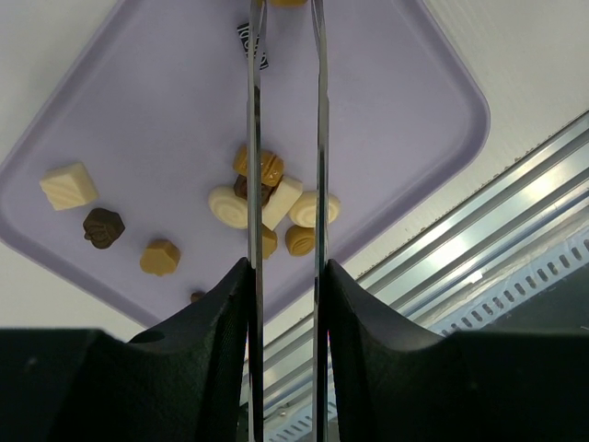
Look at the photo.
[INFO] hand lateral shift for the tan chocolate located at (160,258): 3.7 in to the left
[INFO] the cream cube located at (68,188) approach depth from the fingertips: 3.5 in
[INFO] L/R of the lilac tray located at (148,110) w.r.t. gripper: Left
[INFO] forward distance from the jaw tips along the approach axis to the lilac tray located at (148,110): 4.8 in
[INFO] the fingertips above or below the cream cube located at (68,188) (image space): Below
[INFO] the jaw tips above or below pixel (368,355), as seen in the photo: Above
